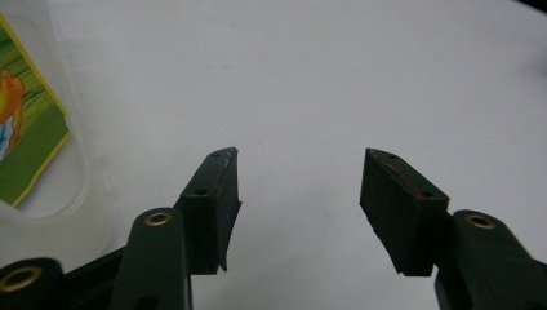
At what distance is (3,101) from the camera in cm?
12.0

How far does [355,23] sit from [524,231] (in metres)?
0.242

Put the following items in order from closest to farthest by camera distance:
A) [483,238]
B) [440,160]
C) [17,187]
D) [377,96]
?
[483,238], [17,187], [440,160], [377,96]

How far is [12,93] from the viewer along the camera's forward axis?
124mm

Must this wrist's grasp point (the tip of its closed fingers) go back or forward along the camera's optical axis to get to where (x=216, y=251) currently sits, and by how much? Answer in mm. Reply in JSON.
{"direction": "back", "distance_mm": 37}

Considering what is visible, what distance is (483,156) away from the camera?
0.202 m

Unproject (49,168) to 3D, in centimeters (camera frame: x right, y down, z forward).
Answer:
(-12.4, 0.7, 15.3)

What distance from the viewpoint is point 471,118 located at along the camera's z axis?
228 millimetres

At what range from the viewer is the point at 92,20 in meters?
0.250

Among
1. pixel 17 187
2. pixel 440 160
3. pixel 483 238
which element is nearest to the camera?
pixel 483 238

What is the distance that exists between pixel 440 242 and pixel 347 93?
0.174 metres

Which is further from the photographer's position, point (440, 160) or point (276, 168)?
point (440, 160)

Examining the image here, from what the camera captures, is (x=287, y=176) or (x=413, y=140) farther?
(x=413, y=140)

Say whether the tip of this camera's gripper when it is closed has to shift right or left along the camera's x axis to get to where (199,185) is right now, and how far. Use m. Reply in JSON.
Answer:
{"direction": "left", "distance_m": 0.030}

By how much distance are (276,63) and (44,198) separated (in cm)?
18.6

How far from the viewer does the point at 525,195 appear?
0.184 metres

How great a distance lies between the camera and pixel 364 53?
26.9 centimetres

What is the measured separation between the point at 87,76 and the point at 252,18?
0.535ft

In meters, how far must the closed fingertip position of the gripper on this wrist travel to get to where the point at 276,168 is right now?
0.061

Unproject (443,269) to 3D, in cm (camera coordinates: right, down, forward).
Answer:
(4.1, 2.8, 6.7)

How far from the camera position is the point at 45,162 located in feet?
0.479

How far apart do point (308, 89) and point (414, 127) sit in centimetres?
8.6

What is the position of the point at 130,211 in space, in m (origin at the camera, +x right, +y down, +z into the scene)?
(-0.074, 0.029, 0.145)

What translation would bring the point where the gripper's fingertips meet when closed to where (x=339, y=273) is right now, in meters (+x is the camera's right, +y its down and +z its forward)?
(0.023, 0.051, 0.026)

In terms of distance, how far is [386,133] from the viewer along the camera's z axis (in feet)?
0.672

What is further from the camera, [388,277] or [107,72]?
[107,72]

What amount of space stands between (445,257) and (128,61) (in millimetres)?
240
